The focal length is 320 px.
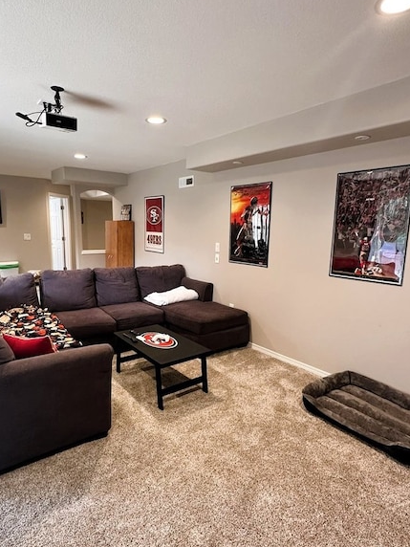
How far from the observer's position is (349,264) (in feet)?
9.72

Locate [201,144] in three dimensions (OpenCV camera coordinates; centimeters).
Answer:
(-6, -150, 382)

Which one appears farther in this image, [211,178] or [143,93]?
[211,178]

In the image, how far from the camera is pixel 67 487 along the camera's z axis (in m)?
1.76

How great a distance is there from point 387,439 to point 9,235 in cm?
697

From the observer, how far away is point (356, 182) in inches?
113

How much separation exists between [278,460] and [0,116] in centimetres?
365

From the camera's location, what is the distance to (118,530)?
1529 millimetres

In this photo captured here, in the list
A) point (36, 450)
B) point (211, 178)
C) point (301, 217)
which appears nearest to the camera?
point (36, 450)

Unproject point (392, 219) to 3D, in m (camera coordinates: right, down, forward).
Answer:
(1.49, -0.43, 2.66)

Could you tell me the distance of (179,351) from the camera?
2760 millimetres

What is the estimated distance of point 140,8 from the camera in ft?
4.84

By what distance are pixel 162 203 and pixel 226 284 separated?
1872 mm

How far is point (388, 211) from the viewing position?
2681 millimetres

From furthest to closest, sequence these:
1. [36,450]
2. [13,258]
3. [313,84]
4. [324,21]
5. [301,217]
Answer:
[13,258]
[301,217]
[313,84]
[36,450]
[324,21]

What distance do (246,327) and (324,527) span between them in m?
2.39

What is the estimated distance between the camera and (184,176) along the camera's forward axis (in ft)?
15.5

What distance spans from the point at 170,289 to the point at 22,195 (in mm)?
4113

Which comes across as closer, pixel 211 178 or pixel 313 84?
pixel 313 84

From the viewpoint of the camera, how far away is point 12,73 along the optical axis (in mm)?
2100

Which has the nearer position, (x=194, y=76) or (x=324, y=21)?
(x=324, y=21)

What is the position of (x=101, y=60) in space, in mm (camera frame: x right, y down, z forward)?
(-629, -1280, 1945)

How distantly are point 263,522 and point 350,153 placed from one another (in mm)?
2798
